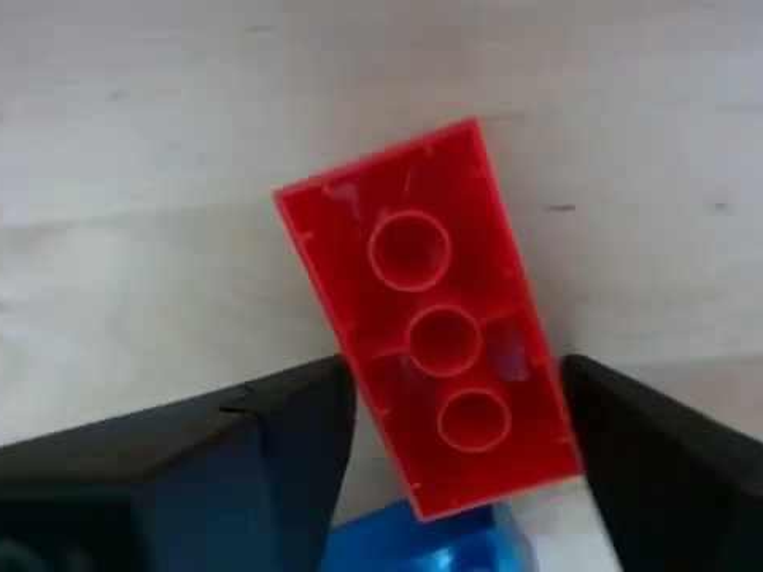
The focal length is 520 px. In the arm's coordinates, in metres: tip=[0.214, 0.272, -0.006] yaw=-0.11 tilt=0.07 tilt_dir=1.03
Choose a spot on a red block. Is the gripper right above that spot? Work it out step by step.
Red block: pixel (398, 224)
Where the gripper would land: (463, 380)
Error right in the picture ≈ -0.013 m
Error up in the picture ≈ 0.036 m
Picture right, in the arm's axes = (cos(yaw), sin(yaw)) = (cos(-0.11), sin(-0.11)) = (0.994, -0.110)
Picture up, in the arm's axes = (-sin(yaw), cos(yaw)) = (0.110, 0.994)
Move = error right × picture right + error up × picture up = -0.013 × (0.994, -0.110) + 0.036 × (0.110, 0.994) = (-0.009, 0.037) m
New position = tip + move = (0.214, 0.272) + (-0.009, 0.037) = (0.205, 0.309) m
Length of the move = √((-0.009)² + 0.037²) = 0.038 m
Lined up (within 0.02 m)? 0.038 ≥ 0.02, so no
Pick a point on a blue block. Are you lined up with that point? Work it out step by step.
Blue block: pixel (464, 542)
Where the gripper would land: (463, 380)
Error right in the picture ≈ -0.001 m
Error up in the picture ≈ -0.029 m
Picture right, in the arm's axes = (cos(yaw), sin(yaw)) = (cos(-0.11), sin(-0.11)) = (0.994, -0.110)
Picture up, in the arm's axes = (-sin(yaw), cos(yaw)) = (0.110, 0.994)
Move = error right × picture right + error up × picture up = -0.001 × (0.994, -0.110) + (-0.029) × (0.110, 0.994) = (-0.004, -0.029) m
New position = tip + move = (0.214, 0.272) + (-0.004, -0.029) = (0.210, 0.243) m
Length of the move = √((-0.004)² + (-0.029)²) = 0.029 m
Lined up (within 0.02 m)? 0.029 ≥ 0.02, so no
